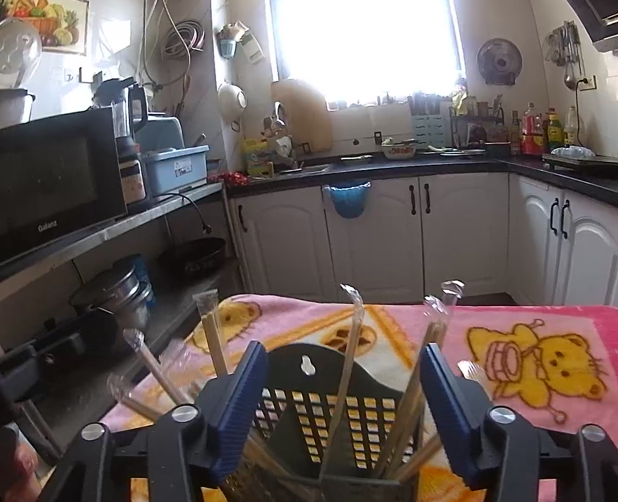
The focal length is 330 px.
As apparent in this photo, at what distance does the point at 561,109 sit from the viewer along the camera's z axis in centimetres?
131.3

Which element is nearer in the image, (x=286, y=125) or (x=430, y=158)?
(x=430, y=158)

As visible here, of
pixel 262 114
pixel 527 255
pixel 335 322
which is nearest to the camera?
pixel 335 322

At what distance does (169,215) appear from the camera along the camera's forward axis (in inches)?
61.16

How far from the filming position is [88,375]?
2.318 ft

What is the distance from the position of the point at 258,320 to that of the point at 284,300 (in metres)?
0.067

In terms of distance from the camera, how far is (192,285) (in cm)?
122.6

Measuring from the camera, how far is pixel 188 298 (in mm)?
1125

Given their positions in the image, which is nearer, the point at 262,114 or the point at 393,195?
the point at 393,195

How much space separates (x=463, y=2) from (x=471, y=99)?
0.685 meters

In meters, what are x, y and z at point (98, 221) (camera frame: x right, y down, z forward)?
(-0.462, -0.070, 0.614)

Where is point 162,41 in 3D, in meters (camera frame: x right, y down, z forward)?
(-0.809, -1.114, 1.368)

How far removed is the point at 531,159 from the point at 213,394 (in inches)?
60.77

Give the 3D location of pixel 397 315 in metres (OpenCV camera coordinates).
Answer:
(0.151, 0.110, 0.546)

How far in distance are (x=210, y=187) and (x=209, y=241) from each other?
0.300 m

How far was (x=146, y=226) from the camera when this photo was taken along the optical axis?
1426 mm

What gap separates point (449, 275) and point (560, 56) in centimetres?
142.5

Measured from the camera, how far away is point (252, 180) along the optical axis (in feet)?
4.817

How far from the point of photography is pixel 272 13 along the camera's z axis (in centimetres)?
173.5

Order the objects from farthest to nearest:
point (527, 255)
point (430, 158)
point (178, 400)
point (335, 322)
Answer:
point (430, 158), point (527, 255), point (335, 322), point (178, 400)

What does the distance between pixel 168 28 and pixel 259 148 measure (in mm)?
900

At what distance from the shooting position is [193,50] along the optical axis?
1415 millimetres

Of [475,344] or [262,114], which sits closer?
[475,344]
